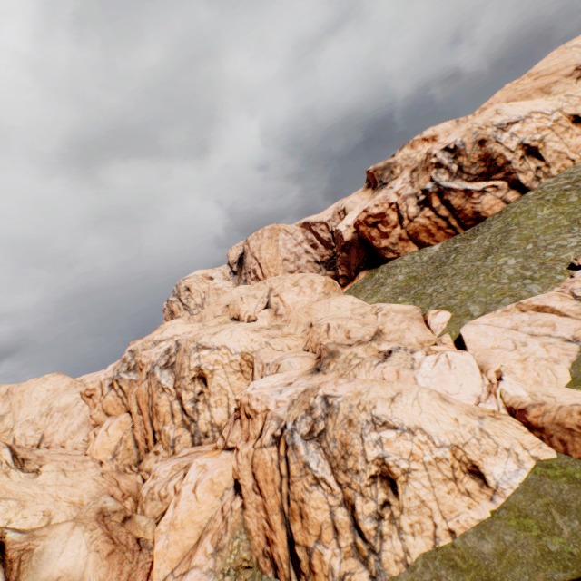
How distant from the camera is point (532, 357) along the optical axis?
19938mm

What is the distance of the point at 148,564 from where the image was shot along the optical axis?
19.3m

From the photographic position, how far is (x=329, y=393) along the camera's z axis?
18.4 metres

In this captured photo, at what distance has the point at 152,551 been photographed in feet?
66.2

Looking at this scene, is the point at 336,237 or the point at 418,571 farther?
the point at 336,237

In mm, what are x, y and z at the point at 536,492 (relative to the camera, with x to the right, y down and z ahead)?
(11286, 9284, 13352)

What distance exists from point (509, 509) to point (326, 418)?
9.22 metres

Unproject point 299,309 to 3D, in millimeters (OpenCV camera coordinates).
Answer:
(1425, 3075, 48000)

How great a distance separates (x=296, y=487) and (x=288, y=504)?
1236 mm

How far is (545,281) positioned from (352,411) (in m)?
22.3

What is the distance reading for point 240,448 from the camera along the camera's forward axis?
2122 cm

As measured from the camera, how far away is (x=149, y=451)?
3831 centimetres

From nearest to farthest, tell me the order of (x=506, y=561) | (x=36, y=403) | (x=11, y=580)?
(x=506, y=561)
(x=11, y=580)
(x=36, y=403)

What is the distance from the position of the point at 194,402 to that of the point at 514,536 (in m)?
30.7

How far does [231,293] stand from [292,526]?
50686 millimetres

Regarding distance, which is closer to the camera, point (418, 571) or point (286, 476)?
point (418, 571)

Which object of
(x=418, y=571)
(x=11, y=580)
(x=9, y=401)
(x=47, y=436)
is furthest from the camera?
(x=9, y=401)

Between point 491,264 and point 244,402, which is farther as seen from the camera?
point 491,264

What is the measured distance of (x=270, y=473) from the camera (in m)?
17.9

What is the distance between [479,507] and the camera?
13875mm

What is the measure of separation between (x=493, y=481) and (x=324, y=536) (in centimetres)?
891

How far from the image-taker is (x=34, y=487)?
20.9m

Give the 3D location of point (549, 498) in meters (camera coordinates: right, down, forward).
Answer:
(11.47, 9.22, 12.85)
